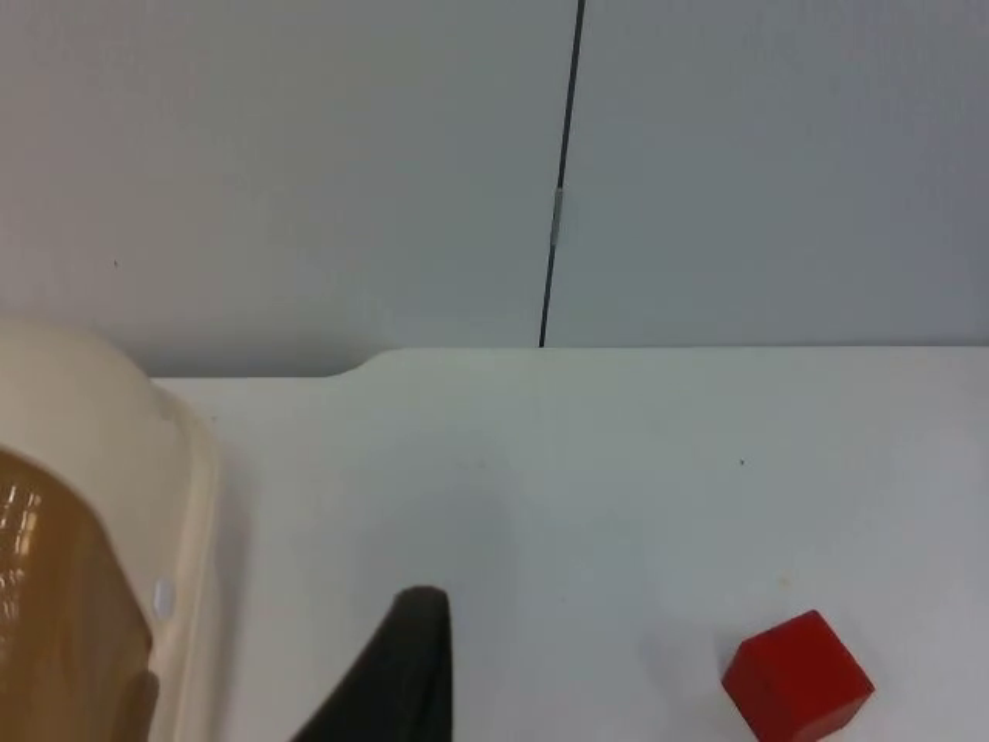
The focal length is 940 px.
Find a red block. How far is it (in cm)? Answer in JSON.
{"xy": [798, 674], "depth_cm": 47.6}
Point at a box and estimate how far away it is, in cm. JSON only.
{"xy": [170, 510], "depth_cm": 40.3}
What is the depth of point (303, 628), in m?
0.54
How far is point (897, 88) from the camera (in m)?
0.54
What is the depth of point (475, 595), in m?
0.55
